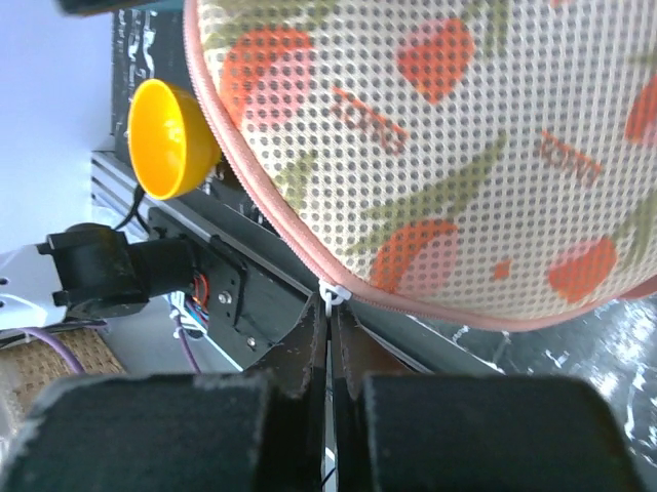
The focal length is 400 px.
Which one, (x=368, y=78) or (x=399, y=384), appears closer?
(x=399, y=384)

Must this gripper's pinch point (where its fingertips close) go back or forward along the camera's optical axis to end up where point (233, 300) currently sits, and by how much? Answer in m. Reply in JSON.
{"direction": "forward", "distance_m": 0.275}

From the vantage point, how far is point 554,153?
0.107 metres

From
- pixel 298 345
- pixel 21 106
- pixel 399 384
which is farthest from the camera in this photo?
pixel 21 106

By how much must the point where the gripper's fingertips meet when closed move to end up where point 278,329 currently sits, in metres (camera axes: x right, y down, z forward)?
(-0.051, 0.058, 0.242)

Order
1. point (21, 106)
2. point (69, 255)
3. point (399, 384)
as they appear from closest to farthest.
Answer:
point (399, 384) < point (69, 255) < point (21, 106)

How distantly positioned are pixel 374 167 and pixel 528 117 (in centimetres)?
4.1

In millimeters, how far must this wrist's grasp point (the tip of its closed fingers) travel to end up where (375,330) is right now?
185

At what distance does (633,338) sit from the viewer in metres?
0.206

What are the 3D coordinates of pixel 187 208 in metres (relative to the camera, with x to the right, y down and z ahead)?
(-0.175, -0.050, 0.484)

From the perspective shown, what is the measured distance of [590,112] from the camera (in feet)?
0.347

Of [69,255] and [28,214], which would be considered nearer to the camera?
[69,255]

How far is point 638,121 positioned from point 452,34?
58 millimetres

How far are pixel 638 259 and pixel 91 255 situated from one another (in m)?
0.399

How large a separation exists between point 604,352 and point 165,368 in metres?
0.538

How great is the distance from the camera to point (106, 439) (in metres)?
0.030

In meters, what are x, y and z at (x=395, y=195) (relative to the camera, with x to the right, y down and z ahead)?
(0.017, -0.015, 0.106)

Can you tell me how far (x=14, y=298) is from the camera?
12.60 inches

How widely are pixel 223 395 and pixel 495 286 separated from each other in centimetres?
10.4

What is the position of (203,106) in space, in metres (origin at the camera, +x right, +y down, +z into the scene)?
(-0.033, -0.037, 0.103)

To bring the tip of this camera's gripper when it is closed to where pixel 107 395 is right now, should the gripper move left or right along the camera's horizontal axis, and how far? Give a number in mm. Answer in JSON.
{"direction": "left", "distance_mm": 17}

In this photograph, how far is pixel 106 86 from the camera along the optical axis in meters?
0.594

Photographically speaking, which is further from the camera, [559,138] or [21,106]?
[21,106]

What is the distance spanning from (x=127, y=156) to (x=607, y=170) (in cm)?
60.6

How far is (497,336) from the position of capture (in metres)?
0.254

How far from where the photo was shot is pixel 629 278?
12.8 centimetres

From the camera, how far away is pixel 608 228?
0.119 meters
